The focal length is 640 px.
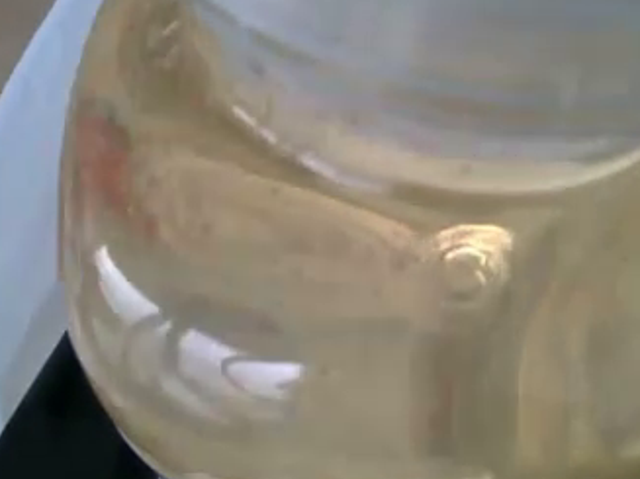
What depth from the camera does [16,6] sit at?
410mm

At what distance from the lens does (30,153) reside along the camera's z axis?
0.707 ft

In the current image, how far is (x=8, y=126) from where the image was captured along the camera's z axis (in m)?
0.21

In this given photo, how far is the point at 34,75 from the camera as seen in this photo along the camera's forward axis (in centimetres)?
21.1

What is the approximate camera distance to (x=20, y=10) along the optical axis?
407 millimetres
